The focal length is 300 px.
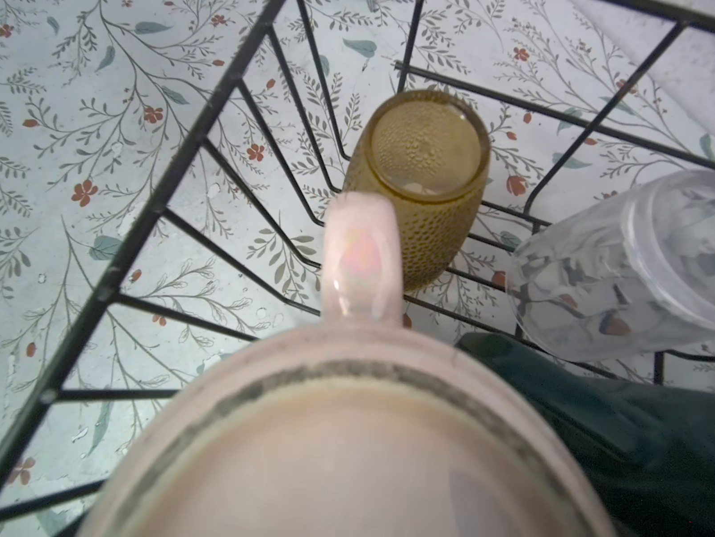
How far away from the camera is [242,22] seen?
265mm

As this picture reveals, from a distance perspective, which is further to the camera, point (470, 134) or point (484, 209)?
point (484, 209)

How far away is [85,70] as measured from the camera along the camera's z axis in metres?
0.241

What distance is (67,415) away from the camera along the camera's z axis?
0.173 metres

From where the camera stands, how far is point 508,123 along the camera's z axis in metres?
0.252

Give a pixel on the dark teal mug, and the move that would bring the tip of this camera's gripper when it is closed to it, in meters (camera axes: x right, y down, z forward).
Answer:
[616, 441], offset (0.074, -0.005, -0.010)

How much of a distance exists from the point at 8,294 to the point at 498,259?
1.092 feet

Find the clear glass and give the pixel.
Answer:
(644, 265)

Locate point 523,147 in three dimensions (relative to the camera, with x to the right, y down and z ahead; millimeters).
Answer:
(133, -91, 246)

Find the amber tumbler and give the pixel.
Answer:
(426,153)

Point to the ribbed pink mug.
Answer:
(338, 441)

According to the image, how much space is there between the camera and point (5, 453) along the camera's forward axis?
0.215 ft

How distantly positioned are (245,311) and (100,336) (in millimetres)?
92

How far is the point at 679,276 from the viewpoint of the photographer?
0.114 metres

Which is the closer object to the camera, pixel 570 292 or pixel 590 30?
pixel 570 292

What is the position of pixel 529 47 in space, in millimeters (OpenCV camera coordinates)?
(157, -188, 277)

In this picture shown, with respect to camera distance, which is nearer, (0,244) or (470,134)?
(470,134)

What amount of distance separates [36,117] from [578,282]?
38.4cm

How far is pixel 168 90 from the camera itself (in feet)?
0.789

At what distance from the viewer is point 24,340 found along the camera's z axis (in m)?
0.182

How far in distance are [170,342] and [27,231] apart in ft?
0.434
